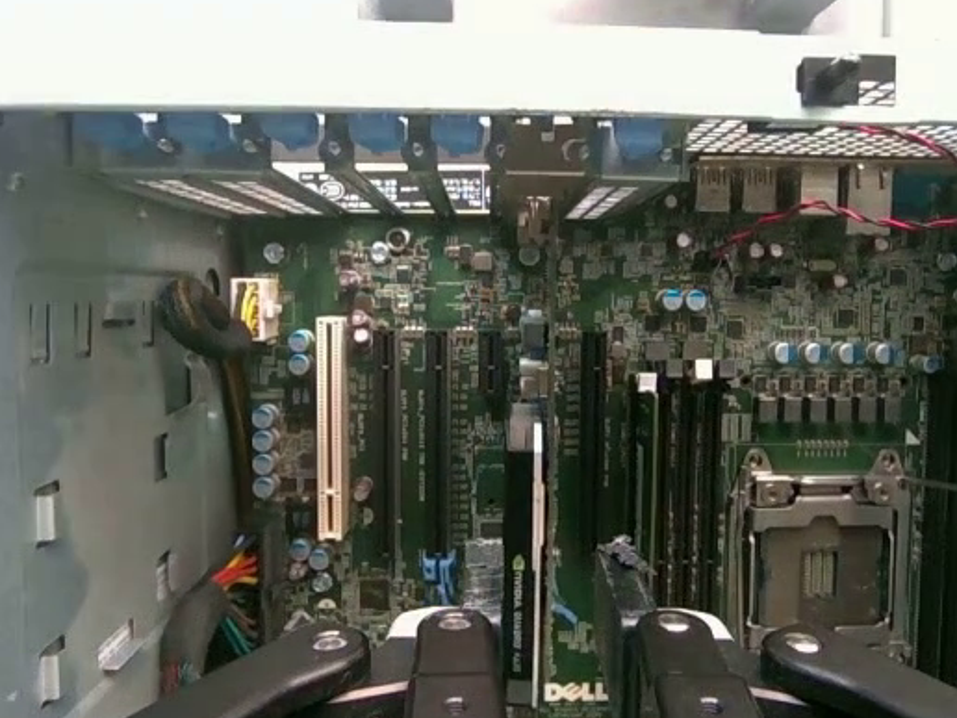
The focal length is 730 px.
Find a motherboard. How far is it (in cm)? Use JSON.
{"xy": [496, 396], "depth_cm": 29.2}
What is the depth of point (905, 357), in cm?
29.7
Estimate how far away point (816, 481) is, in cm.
29.4
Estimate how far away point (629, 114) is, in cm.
14.1
